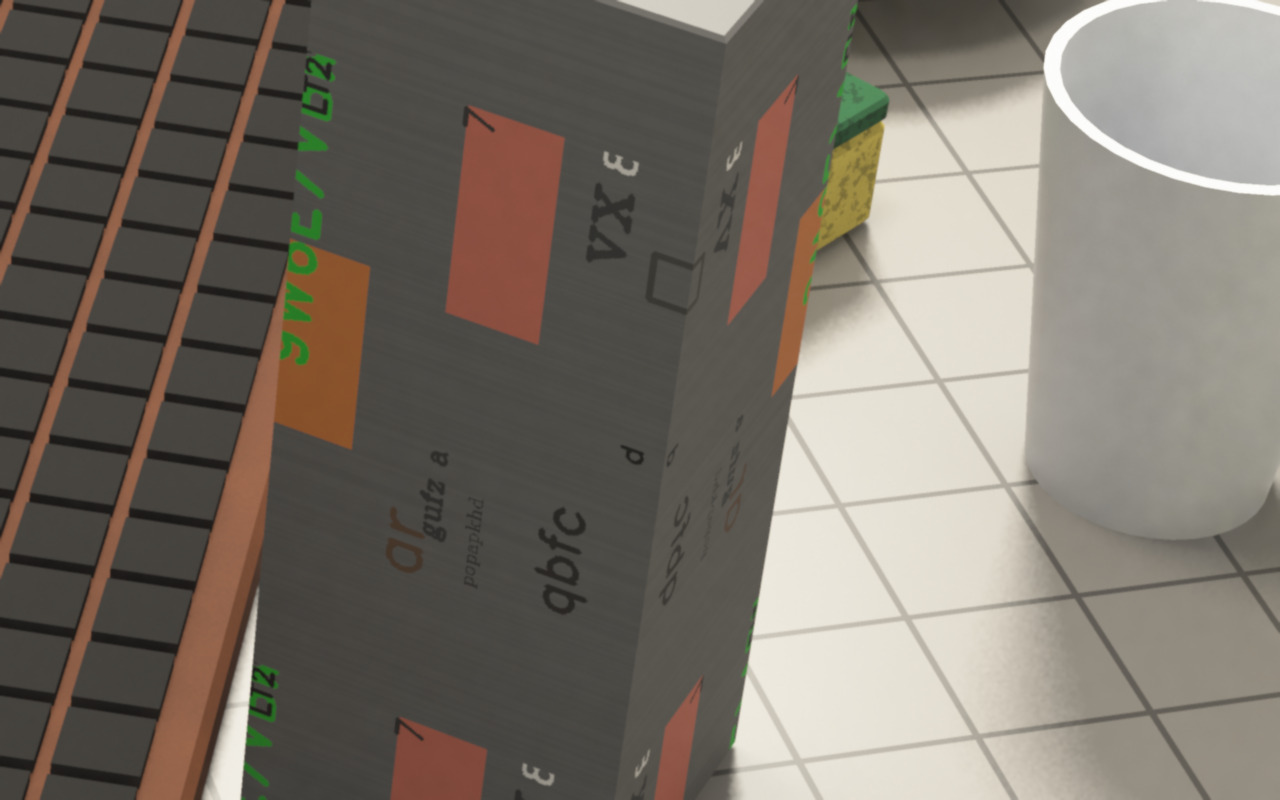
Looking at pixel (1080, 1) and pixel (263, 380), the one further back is pixel (1080, 1).
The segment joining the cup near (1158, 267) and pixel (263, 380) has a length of 17.8 centimetres.
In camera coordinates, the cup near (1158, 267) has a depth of 93.8 centimetres.
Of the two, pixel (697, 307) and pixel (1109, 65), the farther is pixel (1109, 65).
